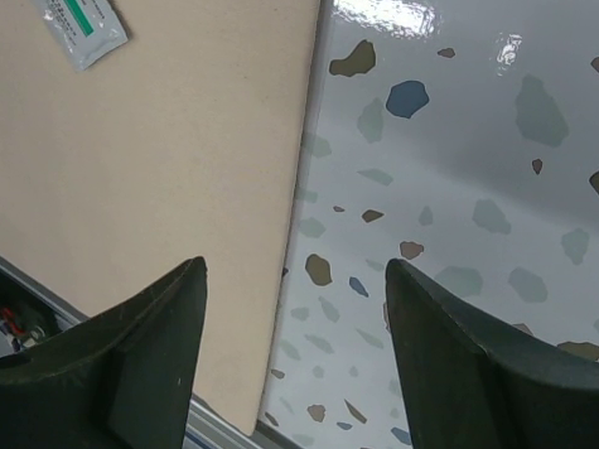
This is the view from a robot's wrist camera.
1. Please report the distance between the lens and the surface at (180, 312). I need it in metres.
I'd say 0.117m.
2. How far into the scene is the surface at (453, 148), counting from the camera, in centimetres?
Close to 16.5cm.
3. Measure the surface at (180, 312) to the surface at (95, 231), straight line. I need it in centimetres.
Best guess: 23.3cm.
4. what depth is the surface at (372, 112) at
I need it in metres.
About 0.173m from the camera.
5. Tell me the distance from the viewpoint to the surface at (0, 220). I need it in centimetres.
I'd estimate 40.1cm.
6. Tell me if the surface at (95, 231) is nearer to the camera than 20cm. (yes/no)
No.
